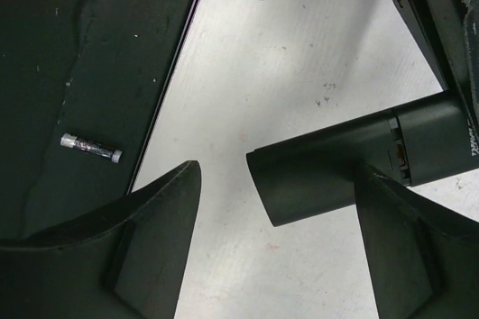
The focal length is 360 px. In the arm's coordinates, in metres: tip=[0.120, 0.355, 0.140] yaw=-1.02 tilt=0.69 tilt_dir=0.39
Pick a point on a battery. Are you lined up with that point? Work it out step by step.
Battery: at (69, 141)
Going straight down, the gripper lands at: (276, 172)
Offset right in the image ≈ -0.139 m
Offset up in the image ≈ -0.014 m (measured in the arm's xy plane; from this camera angle, the point appears above the landing spot)
Image right, in the arm's axes = (cos(yaw), sin(yaw)) = (cos(-1.02), sin(-1.02)) = (0.523, -0.852)
Image up, in the arm's axes = (-sin(yaw), cos(yaw)) = (0.852, 0.523)
Move = offset right · image right + offset up · image up = -0.139 · (0.523, -0.852) + (-0.014) · (0.852, 0.523) = (-0.085, 0.111) m
Goal = tip + move = (0.120, 0.355) + (-0.085, 0.111) = (0.035, 0.466) m
Length of the move = √((-0.085)² + 0.111²) = 0.140 m
Lined up (within 0.02 m)? 0.140 ≥ 0.02, so no
